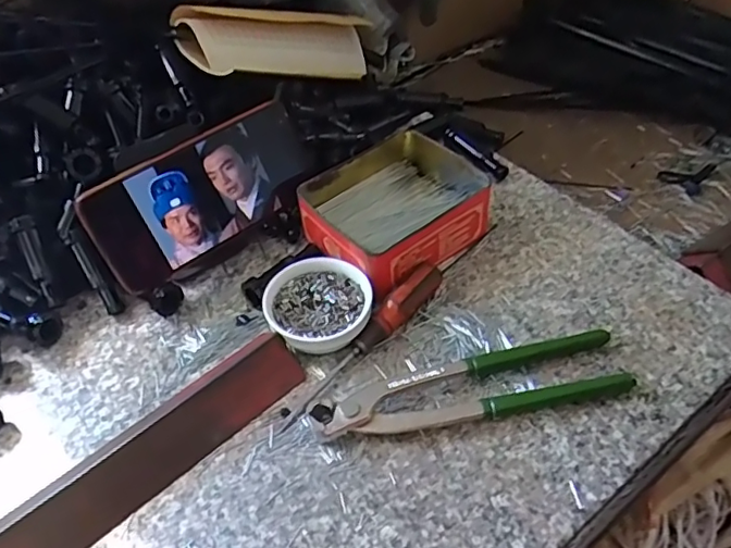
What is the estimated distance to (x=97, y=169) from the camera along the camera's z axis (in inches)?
18.22

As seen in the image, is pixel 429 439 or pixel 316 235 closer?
pixel 429 439

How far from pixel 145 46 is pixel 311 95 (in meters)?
0.145

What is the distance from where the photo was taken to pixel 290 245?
0.492 meters

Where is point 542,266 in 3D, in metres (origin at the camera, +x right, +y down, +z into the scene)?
(0.133, -0.005, 0.462)

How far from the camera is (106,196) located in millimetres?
415

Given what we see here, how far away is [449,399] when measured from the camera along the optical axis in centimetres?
38.7

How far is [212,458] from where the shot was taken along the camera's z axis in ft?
1.218

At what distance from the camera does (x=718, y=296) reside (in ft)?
1.424

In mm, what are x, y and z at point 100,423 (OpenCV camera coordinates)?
(-169, 95, 392)

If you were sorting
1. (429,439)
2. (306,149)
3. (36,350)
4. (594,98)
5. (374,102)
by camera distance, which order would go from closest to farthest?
(429,439), (36,350), (306,149), (374,102), (594,98)

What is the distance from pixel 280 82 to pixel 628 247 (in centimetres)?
32.2

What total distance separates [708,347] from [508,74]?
1.362 ft

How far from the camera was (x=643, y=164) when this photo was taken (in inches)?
22.87

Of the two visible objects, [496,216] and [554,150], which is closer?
[496,216]

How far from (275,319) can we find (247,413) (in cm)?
6.6

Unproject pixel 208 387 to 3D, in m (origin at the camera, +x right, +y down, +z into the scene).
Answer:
(-0.097, 0.070, 0.378)

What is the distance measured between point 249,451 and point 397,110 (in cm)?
37.3

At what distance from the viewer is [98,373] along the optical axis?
419mm

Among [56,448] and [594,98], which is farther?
[594,98]

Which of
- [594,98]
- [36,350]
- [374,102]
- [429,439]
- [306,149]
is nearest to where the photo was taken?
[429,439]

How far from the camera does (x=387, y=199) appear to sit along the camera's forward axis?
0.516 meters

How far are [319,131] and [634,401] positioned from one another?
32.1cm
